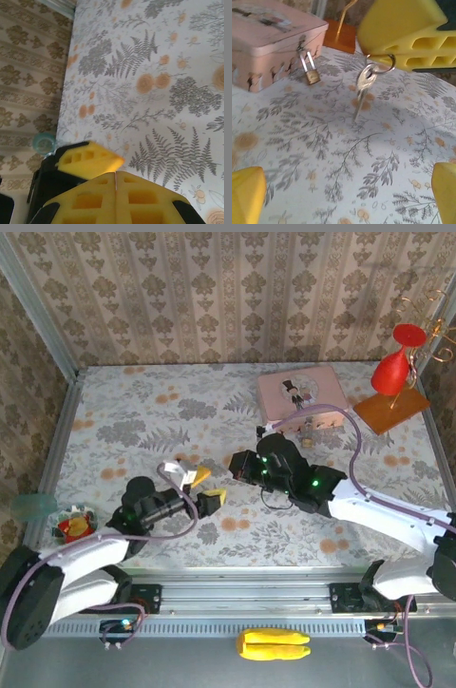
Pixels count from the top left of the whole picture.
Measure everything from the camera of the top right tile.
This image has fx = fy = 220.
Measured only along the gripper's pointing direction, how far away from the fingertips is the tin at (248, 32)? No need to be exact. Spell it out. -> Two hundred eighty-seven millimetres
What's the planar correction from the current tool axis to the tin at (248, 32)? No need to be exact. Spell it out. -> One hundred fifty-seven millimetres left and thirteen millimetres up
